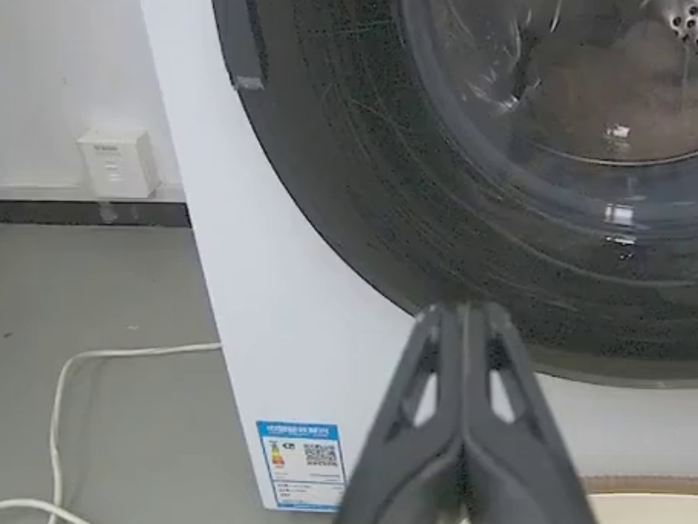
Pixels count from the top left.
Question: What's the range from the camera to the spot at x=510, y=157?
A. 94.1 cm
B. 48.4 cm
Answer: B. 48.4 cm

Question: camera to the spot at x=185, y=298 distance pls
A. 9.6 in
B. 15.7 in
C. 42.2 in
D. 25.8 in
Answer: C. 42.2 in

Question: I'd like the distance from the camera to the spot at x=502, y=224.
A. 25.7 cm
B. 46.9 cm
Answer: B. 46.9 cm

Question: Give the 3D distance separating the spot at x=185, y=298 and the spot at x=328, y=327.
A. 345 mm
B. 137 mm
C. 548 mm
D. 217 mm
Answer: C. 548 mm

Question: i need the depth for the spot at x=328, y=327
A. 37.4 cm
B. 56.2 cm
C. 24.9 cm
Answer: B. 56.2 cm

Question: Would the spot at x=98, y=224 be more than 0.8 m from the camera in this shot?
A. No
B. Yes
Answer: B. Yes

